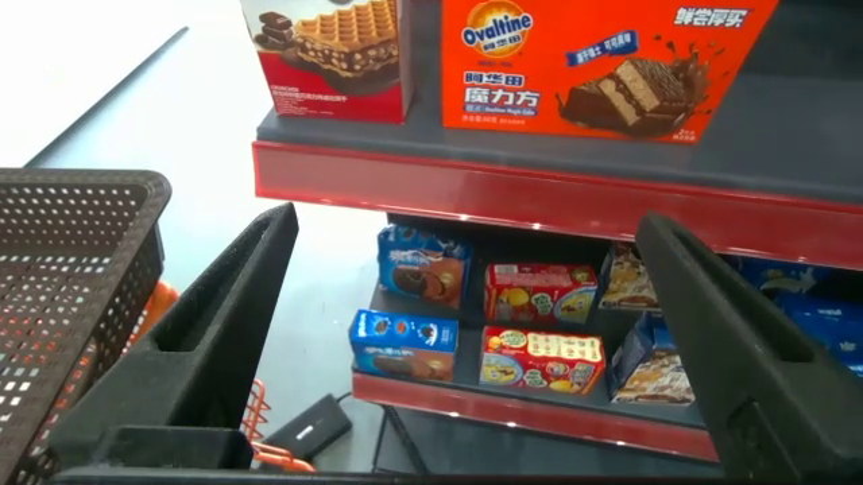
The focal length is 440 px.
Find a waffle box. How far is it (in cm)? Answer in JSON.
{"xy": [331, 45], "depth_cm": 27.9}
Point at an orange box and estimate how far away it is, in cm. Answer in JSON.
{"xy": [588, 68], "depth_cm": 26.4}
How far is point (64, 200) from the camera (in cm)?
38.0
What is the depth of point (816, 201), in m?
0.27
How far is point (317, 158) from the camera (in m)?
0.31
